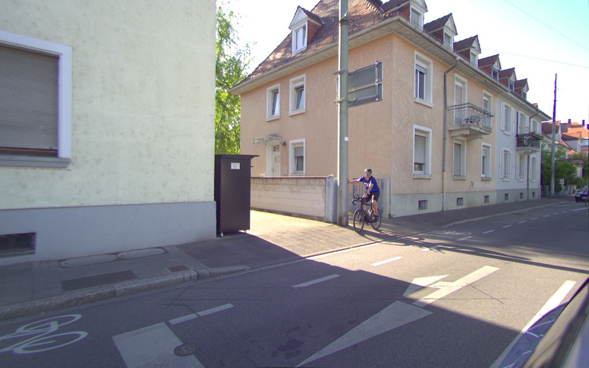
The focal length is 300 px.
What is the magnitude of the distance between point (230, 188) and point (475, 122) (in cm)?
1310

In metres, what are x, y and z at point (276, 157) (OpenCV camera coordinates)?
(-0.85, -1.34, 18.46)

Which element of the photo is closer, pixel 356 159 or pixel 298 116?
pixel 356 159

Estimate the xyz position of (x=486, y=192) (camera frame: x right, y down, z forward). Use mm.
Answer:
(12098, 705, 18793)

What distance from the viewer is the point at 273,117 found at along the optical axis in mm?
17995

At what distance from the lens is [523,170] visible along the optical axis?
81.8 ft

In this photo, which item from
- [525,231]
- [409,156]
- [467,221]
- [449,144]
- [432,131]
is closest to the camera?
[525,231]

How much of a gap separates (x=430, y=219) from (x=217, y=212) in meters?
8.40

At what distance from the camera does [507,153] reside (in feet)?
72.9

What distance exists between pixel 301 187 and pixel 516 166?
2040 cm

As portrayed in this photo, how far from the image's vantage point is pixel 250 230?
823cm

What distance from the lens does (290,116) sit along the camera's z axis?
16.9 m

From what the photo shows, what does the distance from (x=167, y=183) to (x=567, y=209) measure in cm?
2150

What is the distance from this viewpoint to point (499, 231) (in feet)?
31.5

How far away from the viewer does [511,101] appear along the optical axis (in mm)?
21969

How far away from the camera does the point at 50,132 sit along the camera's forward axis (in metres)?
5.35

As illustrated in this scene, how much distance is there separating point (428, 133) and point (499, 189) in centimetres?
1002

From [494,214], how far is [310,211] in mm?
9144

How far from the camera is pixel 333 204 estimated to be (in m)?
9.89

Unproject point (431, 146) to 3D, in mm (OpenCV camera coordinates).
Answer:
(6581, -1535, 14247)

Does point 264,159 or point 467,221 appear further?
point 264,159

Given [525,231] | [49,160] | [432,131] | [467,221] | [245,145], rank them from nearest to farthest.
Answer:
[49,160]
[525,231]
[467,221]
[432,131]
[245,145]

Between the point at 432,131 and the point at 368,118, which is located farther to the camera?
the point at 432,131
